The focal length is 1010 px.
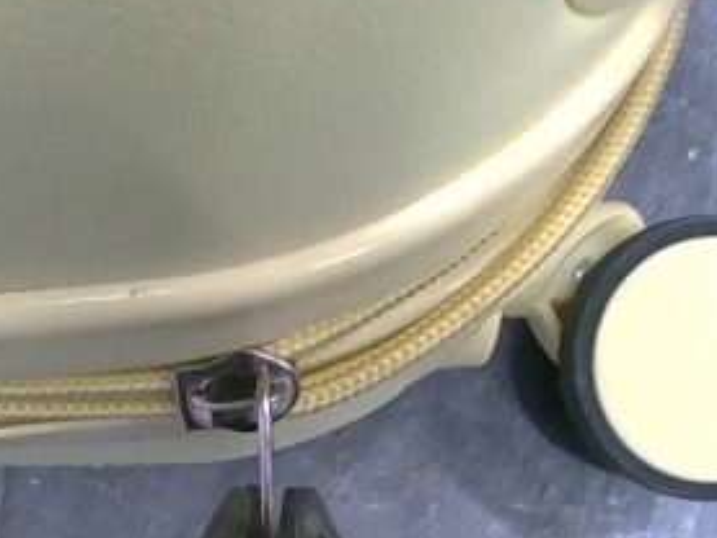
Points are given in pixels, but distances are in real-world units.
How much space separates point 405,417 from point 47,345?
0.134 metres

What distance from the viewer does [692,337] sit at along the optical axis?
7.60 inches

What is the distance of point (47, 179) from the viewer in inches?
3.81

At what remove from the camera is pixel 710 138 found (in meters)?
0.272

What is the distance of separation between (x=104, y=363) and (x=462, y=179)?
4.8 cm

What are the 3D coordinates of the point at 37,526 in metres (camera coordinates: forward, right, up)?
(0.223, -0.074, -0.059)

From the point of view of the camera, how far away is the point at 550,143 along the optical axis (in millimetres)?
117

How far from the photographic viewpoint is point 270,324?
11.9 cm

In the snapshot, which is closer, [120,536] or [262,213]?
[262,213]

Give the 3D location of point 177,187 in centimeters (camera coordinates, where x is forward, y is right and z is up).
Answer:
(10.0, -1.8, 0.8)

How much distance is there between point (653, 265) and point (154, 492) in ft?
0.392

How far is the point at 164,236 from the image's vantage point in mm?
106

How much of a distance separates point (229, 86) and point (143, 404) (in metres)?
0.054

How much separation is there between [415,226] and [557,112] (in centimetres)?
2.1

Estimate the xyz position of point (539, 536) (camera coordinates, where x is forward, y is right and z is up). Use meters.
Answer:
(0.230, 0.041, -0.062)

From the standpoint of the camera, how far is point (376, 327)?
133 millimetres

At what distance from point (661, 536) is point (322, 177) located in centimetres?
16.3

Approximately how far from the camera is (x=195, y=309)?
0.113 metres

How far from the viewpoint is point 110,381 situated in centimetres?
12.7
